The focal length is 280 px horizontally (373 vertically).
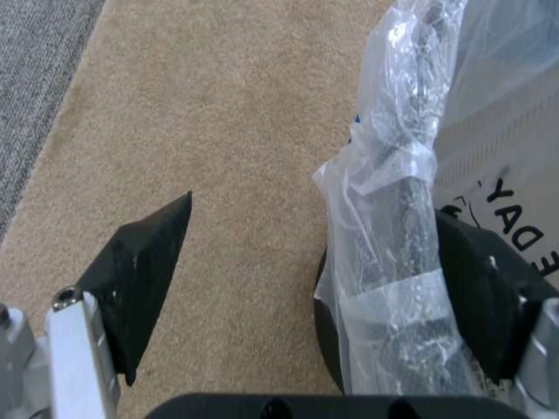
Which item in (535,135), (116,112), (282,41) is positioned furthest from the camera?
(282,41)

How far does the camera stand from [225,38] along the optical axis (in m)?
0.41

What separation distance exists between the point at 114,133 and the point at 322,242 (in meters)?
0.28

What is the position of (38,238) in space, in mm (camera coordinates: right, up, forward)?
(-278, -23, 323)

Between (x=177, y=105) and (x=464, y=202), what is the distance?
1.116 ft

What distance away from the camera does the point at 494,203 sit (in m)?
0.24

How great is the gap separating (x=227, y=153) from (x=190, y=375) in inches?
7.80

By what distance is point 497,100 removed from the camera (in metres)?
0.20

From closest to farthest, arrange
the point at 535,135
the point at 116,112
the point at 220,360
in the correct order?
the point at 535,135
the point at 220,360
the point at 116,112

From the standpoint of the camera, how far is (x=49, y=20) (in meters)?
0.41

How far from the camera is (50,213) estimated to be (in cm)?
33.1

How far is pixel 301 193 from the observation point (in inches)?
14.17

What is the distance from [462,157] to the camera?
0.24 m

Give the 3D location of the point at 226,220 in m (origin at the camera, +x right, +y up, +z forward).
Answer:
(-0.065, -0.008, 0.345)

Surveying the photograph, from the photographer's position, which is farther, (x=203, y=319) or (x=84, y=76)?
(x=84, y=76)

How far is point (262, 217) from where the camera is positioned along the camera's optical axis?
34.9 centimetres

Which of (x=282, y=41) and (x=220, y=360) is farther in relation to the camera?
(x=282, y=41)

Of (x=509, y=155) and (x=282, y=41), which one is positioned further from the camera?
(x=282, y=41)

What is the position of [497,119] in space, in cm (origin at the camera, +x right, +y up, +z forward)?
(15.7, 5.0, 20.6)

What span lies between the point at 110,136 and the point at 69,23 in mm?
166

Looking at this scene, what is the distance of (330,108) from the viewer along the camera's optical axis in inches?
15.42

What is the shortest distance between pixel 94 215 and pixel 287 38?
0.31 metres

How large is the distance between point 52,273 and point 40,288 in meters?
0.02
